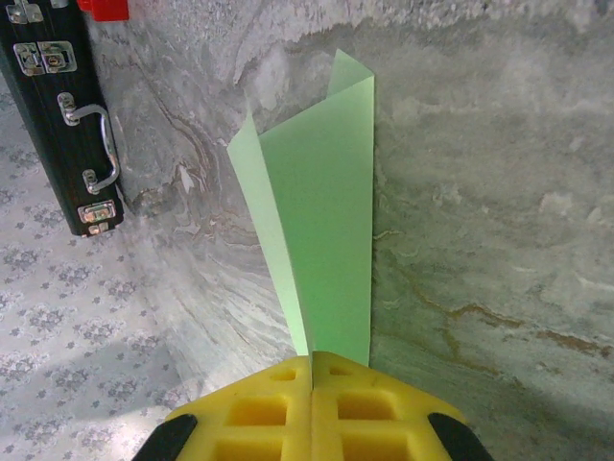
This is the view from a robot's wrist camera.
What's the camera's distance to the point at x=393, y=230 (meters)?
0.102 m
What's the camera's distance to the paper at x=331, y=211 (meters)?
0.114 m
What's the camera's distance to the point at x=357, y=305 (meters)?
0.123 m
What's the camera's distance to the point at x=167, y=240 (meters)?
0.359 m
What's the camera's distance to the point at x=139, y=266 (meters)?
0.624 m
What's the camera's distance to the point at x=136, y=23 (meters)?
0.215 m
